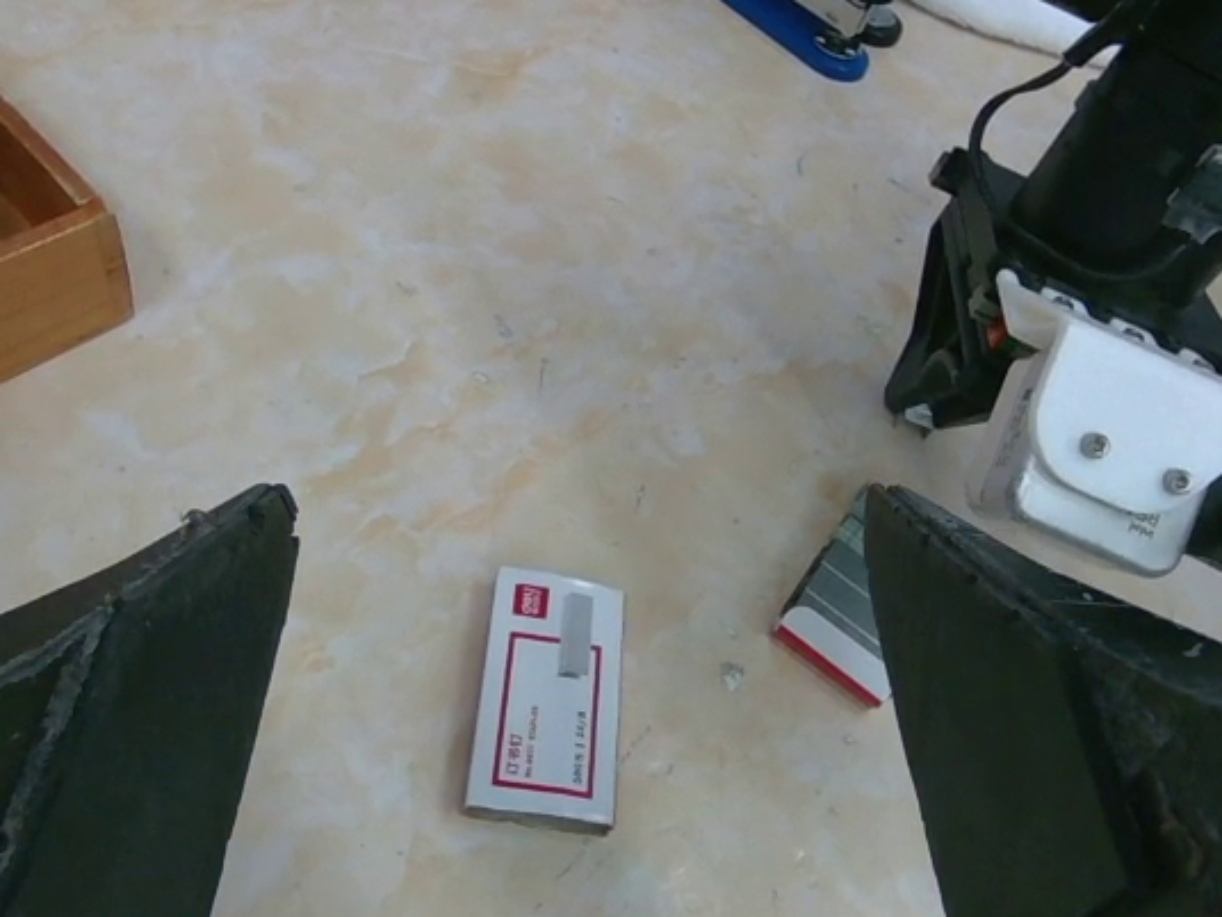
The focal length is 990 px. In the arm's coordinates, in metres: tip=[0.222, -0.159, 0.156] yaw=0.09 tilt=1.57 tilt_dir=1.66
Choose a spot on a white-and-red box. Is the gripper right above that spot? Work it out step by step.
White-and-red box: at (550, 680)
Going straight down, the gripper lands at: (466, 790)
Gap right in the picture ≈ 0.021 m
Gap up in the picture ≈ 0.031 m
Picture right, in the arm's axes = (cos(yaw), sin(yaw)) = (cos(0.09), sin(0.09)) = (0.996, 0.090)
Picture up, in the arm's axes = (-sin(yaw), cos(yaw)) = (-0.090, 0.996)
Move = gap right × picture right + gap up × picture up = 0.021 × (0.996, 0.090) + 0.031 × (-0.090, 0.996) = (0.018, 0.033) m
Goal = tip + move = (0.222, -0.159) + (0.018, 0.033) = (0.240, -0.126) m
Length of the move = √(0.018² + 0.033²) = 0.038 m
Lined up (within 0.02 m)? 0.038 ≥ 0.02, so no
